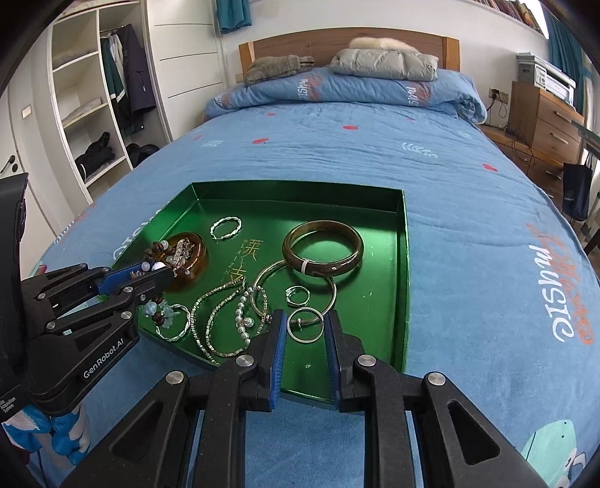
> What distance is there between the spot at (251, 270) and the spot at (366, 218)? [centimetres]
13.7 centimetres
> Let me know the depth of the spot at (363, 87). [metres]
0.870 metres
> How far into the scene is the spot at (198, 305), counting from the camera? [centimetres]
19.2 centimetres
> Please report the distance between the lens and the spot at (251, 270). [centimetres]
21.5 centimetres
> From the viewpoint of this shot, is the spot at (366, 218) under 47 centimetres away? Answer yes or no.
Yes
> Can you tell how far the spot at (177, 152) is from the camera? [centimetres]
63.0 centimetres
